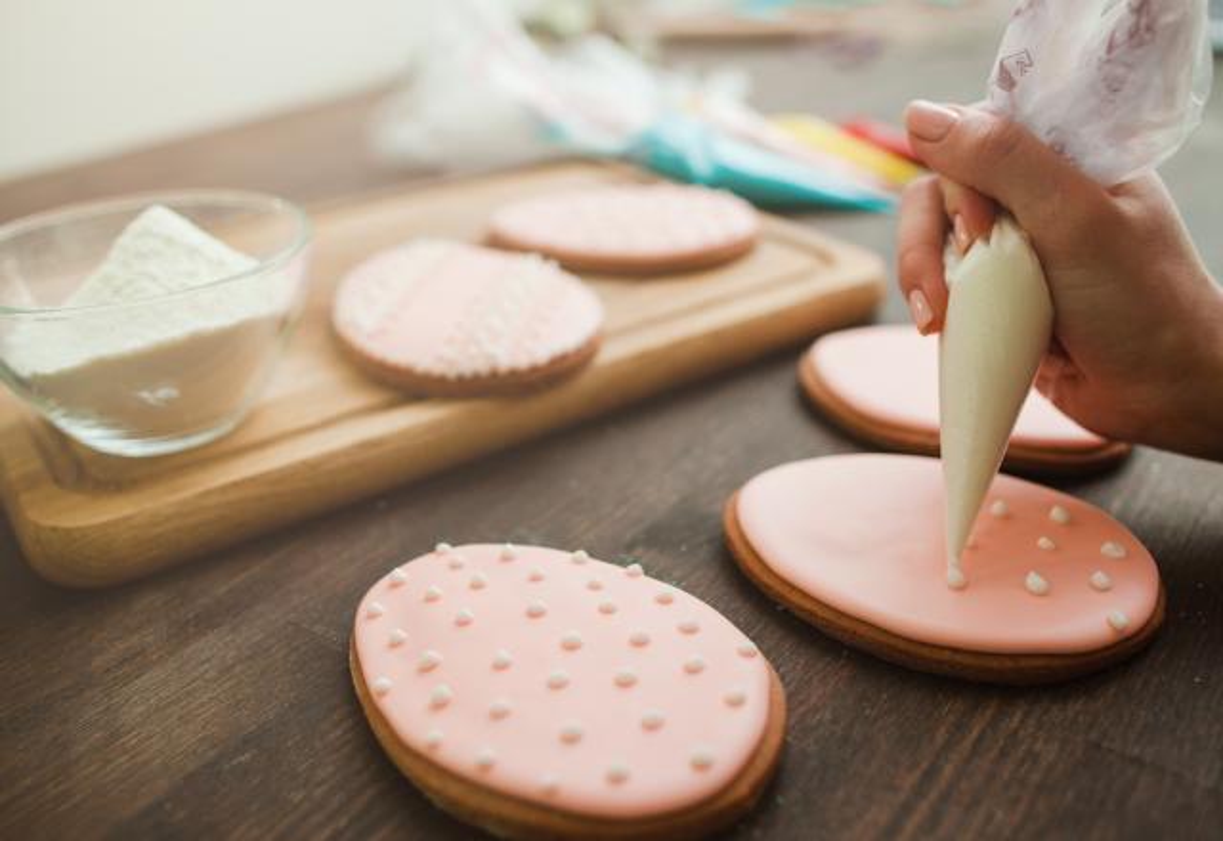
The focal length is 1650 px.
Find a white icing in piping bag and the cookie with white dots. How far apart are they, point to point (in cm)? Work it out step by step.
White icing in piping bag: pixel (985, 369), depth ≈ 36.2 cm
Cookie with white dots: pixel (904, 593), depth ≈ 36.8 cm
Offset in the image plane ≈ 5.2 cm
Depth offset = 36.8 − 36.2 = 0.6 cm
Distance = √(offset in the image plane² + depth offset²) = √(5.2² + 0.6²) = 5.2 cm
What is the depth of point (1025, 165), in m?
0.36
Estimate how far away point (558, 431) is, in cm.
46.2
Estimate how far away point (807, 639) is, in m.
0.37
